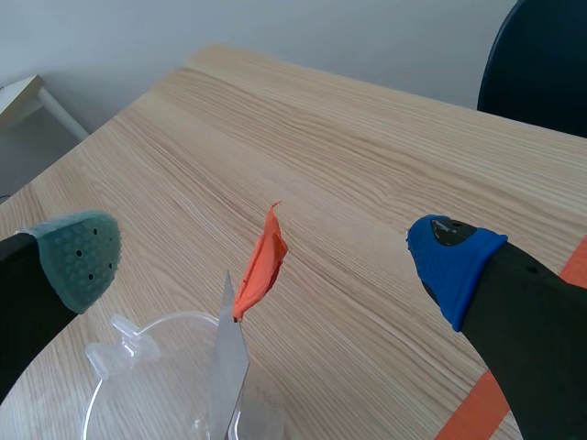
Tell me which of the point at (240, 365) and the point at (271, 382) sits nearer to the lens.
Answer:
The point at (240, 365).
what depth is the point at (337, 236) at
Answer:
12.5 inches.
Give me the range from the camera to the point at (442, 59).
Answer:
32.5 inches.
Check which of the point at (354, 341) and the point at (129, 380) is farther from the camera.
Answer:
The point at (354, 341).
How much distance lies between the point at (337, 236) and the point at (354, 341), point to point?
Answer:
3.7 inches.
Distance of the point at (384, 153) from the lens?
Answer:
14.2 inches.
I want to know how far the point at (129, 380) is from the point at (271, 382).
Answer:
3.8 inches.
